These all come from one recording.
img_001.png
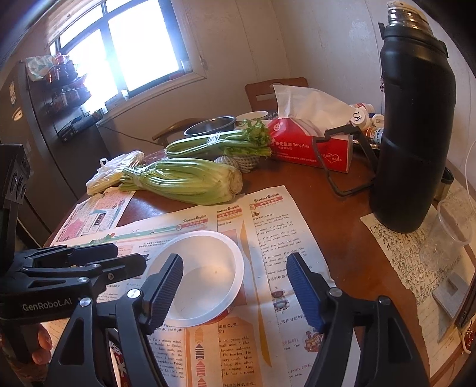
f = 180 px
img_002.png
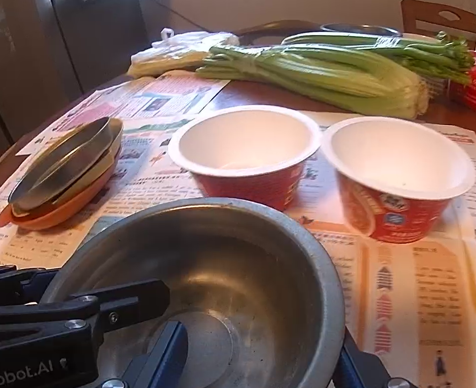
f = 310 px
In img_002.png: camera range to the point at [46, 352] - 6.6 cm
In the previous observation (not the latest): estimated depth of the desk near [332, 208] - 24.6 cm
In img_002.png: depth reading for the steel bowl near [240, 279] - 15.7 cm
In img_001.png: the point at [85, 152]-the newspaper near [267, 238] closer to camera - the newspaper near [267, 238]
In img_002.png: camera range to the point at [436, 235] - 18.4 cm
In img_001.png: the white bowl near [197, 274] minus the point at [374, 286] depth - 6.8 cm
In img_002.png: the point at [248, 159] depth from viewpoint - 27.5 cm
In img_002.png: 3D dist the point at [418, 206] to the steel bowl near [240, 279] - 10.9 cm
